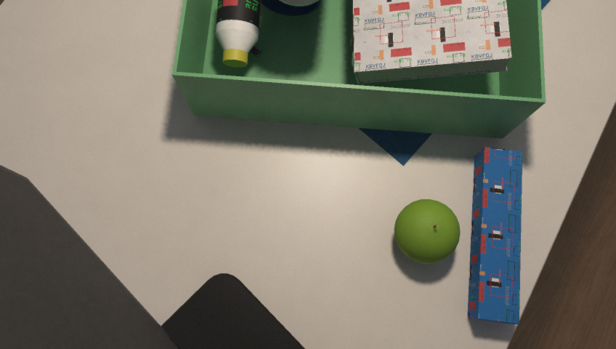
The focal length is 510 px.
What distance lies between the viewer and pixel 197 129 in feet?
2.171

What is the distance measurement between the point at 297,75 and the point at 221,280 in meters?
0.280

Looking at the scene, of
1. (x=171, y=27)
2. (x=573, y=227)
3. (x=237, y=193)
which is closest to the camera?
(x=237, y=193)

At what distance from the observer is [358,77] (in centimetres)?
58.2

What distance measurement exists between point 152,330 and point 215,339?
0.134m

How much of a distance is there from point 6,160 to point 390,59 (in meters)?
0.491

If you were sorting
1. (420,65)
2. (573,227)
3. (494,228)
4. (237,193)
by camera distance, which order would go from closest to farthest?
1. (420,65)
2. (494,228)
3. (237,193)
4. (573,227)

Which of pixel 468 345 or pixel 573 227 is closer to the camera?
pixel 468 345

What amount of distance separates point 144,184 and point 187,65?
0.161 metres

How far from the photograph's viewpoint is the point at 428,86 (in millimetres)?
676

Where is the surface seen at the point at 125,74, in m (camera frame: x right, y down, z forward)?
(-0.242, -0.132, 0.679)

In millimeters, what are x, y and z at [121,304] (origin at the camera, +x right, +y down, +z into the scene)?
(-164, 114, 451)

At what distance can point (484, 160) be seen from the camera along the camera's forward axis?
24.30 inches

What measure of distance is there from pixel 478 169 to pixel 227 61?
33.4 cm

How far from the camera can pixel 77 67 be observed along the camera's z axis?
681mm

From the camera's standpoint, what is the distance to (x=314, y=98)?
1.908 feet

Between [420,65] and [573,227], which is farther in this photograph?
[573,227]

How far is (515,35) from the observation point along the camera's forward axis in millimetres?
635

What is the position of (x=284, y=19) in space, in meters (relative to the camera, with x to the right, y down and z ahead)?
(-0.032, -0.210, 0.698)

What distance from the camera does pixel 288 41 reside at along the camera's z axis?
69.0cm

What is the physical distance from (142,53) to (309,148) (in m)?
0.261

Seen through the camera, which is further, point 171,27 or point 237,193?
point 171,27

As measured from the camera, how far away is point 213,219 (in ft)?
2.074
